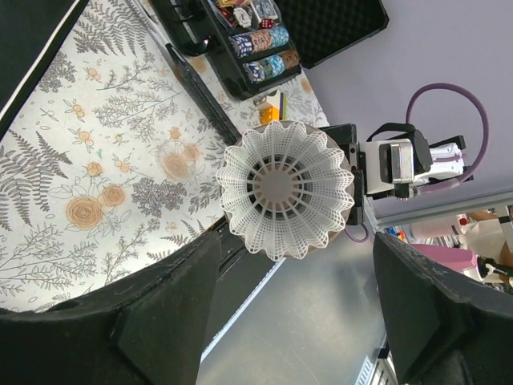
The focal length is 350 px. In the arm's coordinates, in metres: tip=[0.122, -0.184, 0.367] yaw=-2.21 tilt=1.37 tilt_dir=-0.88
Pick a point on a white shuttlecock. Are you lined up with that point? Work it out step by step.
White shuttlecock: at (284, 180)
Going straight down, the gripper lands at: (255, 248)
Offset right in the picture ≈ 0.011 m
Offset up in the picture ≈ 0.038 m
Picture right, in the arm's axes = (cos(yaw), sin(yaw)) = (cos(-2.21), sin(-2.21)) = (-0.597, -0.803)
Picture up, in the arm's axes = (-sin(yaw), cos(yaw)) = (0.803, -0.597)
Move = offset right × picture right + offset up × picture up = 0.011 × (-0.597, -0.803) + 0.038 × (0.803, -0.597) = (0.024, -0.032) m
New position = tip + move = (0.122, -0.184) + (0.024, -0.032) = (0.146, -0.216) m
Length of the move = √(0.024² + (-0.032)²) = 0.040 m
Lined up (within 0.02 m)? 0.040 ≥ 0.02, so no
